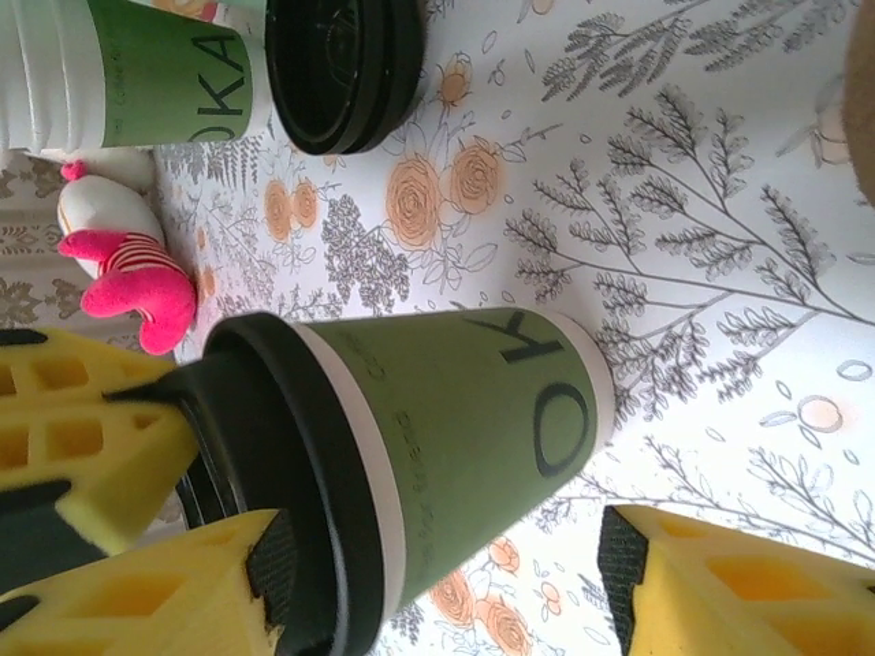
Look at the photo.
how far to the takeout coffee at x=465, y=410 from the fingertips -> 3.8 centimetres from the fingertips.
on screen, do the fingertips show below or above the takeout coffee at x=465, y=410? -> In the photo, the fingertips are below the takeout coffee at x=465, y=410.
